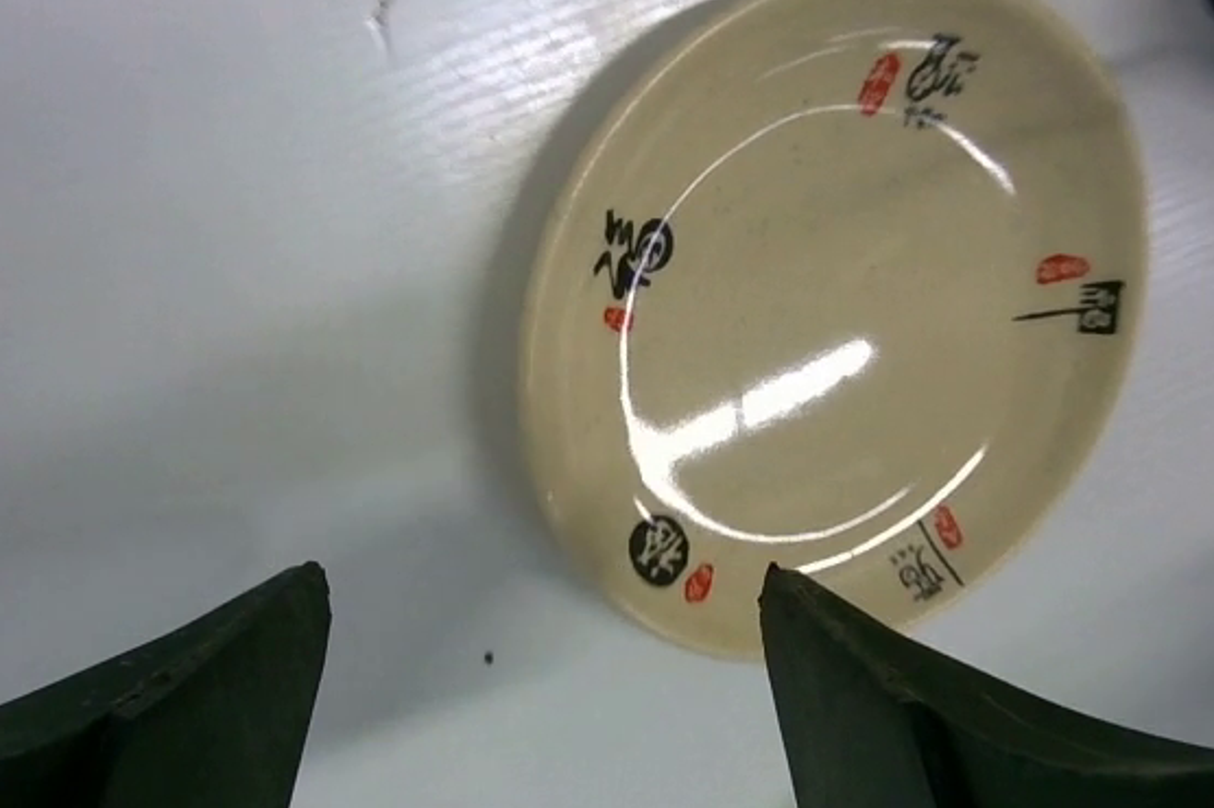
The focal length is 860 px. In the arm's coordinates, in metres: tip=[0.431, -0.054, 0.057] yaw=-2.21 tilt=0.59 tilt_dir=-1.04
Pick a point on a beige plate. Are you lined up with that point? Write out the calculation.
Beige plate: at (837, 293)
Where the gripper would land: (497, 501)
Gap right in the image ≈ 0.079 m
Gap up in the image ≈ 0.043 m
Image right, in the arm's axes = (cos(yaw), sin(yaw)) = (cos(-2.21), sin(-2.21)) = (-0.597, -0.803)
Image up, in the arm's axes = (-sin(yaw), cos(yaw)) = (0.803, -0.597)
Move = gap right * image right + gap up * image up = 0.079 * (-0.597, -0.803) + 0.043 * (0.803, -0.597) = (-0.013, -0.089) m
Goal = tip + move = (0.431, -0.054) + (-0.013, -0.089) = (0.418, -0.143) m
Distance to move = sqrt((-0.013)^2 + (-0.089)^2) = 0.090 m
Lined up (within 0.02 m)? 0.090 >= 0.02, so no
